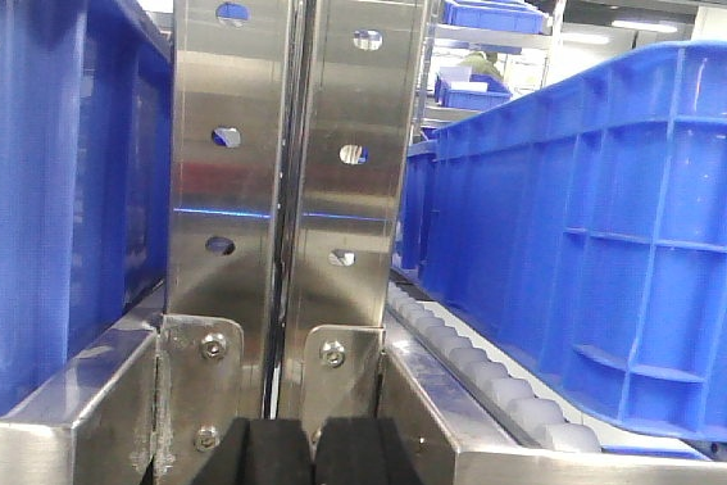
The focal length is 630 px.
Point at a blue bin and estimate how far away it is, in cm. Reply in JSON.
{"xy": [577, 244], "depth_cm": 30.0}
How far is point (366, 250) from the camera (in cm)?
29.3
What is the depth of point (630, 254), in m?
0.272
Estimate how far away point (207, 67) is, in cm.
25.8
